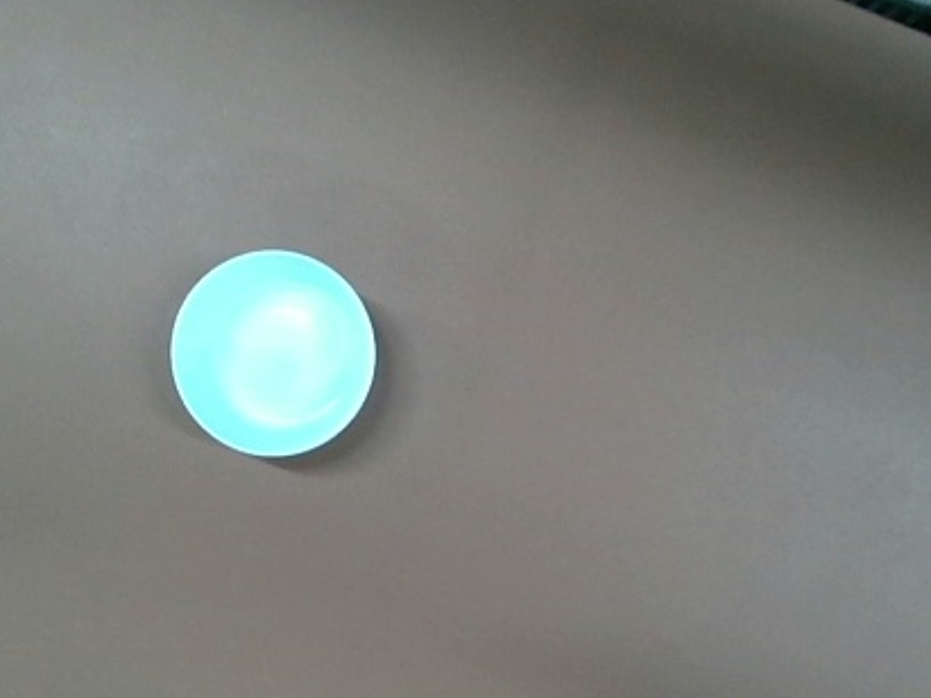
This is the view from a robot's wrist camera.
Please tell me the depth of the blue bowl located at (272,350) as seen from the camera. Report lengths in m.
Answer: 0.548 meters
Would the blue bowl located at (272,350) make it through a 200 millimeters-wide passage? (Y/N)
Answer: Y
